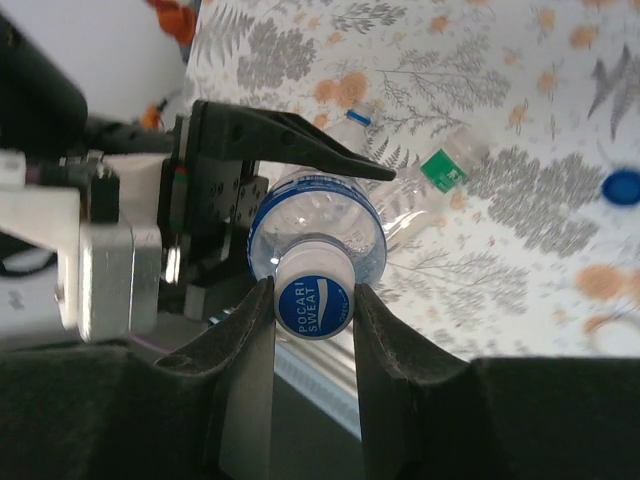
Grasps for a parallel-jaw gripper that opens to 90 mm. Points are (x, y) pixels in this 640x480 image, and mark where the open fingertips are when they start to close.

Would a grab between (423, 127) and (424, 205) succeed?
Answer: No

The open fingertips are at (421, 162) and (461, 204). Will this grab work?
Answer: Yes

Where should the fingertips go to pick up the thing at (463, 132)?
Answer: [[438, 146], [479, 181]]

